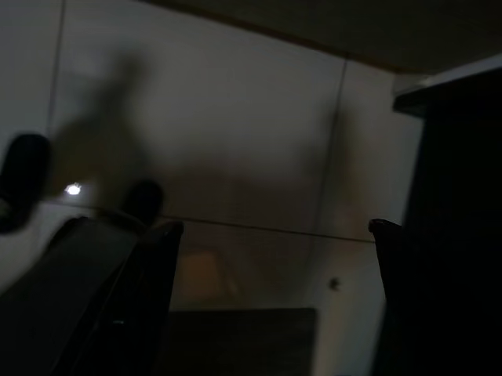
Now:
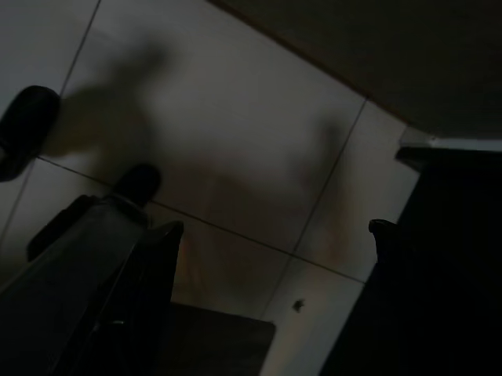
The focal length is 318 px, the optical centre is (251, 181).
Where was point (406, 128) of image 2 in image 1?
[396, 77]
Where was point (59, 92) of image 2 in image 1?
[45, 133]
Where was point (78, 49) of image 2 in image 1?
[52, 88]
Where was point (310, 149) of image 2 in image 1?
[303, 124]
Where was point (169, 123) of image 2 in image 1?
[157, 135]
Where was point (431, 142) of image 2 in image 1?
[425, 81]
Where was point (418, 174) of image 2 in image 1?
[421, 120]
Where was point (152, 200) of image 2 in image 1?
[161, 215]
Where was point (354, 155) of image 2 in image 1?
[349, 119]
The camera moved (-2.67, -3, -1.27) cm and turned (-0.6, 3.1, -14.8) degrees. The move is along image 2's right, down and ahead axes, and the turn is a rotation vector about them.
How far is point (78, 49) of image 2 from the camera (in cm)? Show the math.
Same point in image 1: (52, 88)
Lens distortion: small
Without the rotation = (52, 88) rotated by (0.6, -3.1, 14.8) degrees = (59, 29)
Parallax in y = 29 - 49 = -20 px
Pixels from centre = 29 - 181 = -152 px
Depth = (focal length · move down - pixels from centre · move ahead) / parallax = (318 · (-3) - (-152) · (-1.27)) / (-20) = (-954 - 193.04) / (-20) = -1147.04 / (-20) = 57.4 cm
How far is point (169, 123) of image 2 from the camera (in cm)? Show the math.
Same point in image 1: (157, 135)
Lens distortion: small
Without the rotation = (157, 135) rotated by (0.6, -3.1, 14.8) degrees = (154, 106)
Parallax in y = 106 - 123 = -17 px
Pixels from centre = 106 - 181 = -75 px
Depth = (focal length · move down - pixels from centre · move ahead) / parallax = (318 · (-3) - (-75) · (-1.27)) / (-17) = (-954 - 95.25) / (-17) = -1049.25 / (-17) = 61.7 cm
